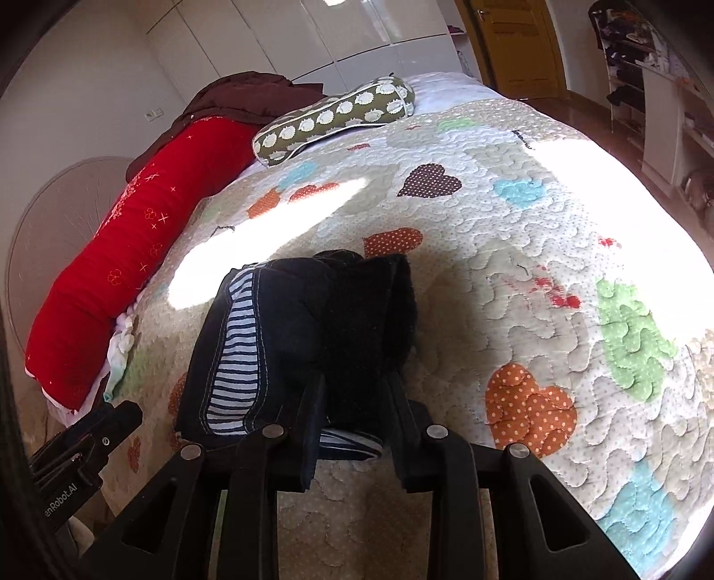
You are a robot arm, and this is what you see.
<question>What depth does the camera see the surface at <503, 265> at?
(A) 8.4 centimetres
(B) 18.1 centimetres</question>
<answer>B</answer>
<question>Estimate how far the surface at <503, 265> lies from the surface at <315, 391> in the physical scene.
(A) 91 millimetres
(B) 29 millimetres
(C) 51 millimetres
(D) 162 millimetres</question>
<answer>D</answer>
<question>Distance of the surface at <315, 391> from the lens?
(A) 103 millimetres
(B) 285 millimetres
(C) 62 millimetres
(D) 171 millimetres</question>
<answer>A</answer>
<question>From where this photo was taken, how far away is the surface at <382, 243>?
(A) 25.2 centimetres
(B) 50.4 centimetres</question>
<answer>A</answer>
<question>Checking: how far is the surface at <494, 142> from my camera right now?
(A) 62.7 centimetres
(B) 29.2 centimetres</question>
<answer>B</answer>
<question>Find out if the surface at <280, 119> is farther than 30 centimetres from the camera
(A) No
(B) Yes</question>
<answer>B</answer>
